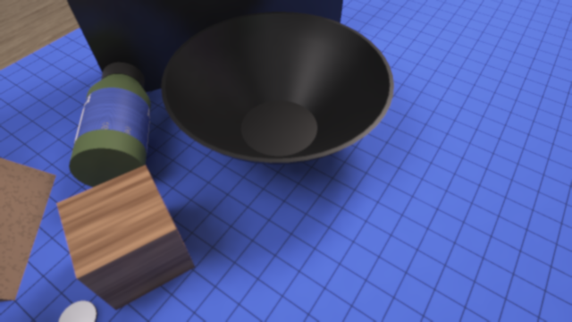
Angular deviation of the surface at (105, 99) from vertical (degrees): 87°
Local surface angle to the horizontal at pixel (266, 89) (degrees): 46°
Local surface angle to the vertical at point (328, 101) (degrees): 44°
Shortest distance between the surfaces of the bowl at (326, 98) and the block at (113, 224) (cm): 2.7 centimeters
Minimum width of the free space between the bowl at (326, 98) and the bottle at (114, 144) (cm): 2.9 centimeters
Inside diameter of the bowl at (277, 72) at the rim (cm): 14.2 centimeters
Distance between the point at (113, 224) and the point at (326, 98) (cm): 17.0 centimeters
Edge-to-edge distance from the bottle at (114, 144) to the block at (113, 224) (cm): 2.3 centimeters
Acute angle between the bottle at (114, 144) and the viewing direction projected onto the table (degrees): 9°
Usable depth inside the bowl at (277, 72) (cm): 5.0 centimeters
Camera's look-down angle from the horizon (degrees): 52°
